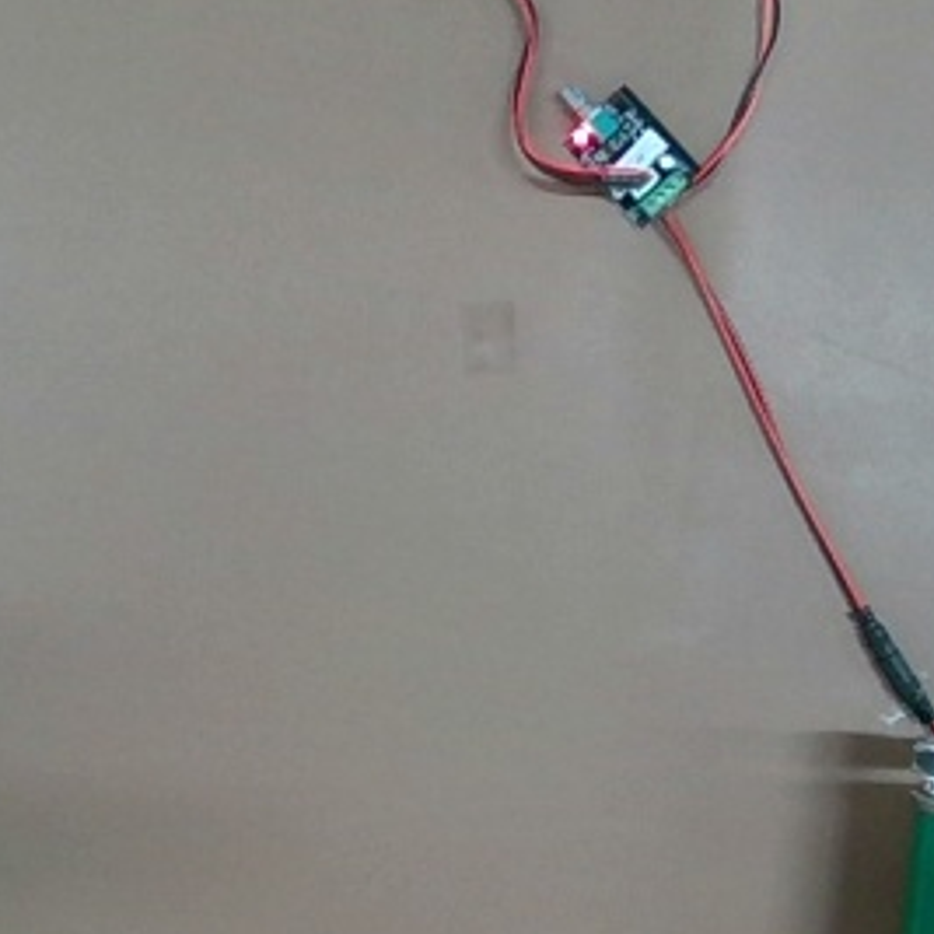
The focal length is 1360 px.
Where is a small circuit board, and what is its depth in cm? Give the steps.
Location: (617, 134)
Opposite edges: (573, 89), (673, 202)
Size in pixels = √((673 − 573)² + (202 − 89)²) = 151 px
True size ≈ 6.3 cm
Depth = focal length × true size ÷ size in pixels = 1360 × 6.3 ÷ 151 = 56.7 cm
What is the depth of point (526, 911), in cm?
60.8
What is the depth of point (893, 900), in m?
0.613
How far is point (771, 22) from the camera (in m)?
0.567
